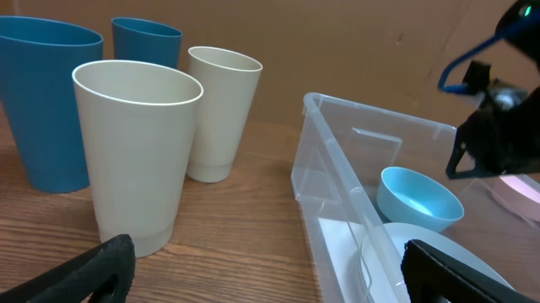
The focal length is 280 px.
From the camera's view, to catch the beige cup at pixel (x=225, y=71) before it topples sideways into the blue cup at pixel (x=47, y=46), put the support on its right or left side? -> left
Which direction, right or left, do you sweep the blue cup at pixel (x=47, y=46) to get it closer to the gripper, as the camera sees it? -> right
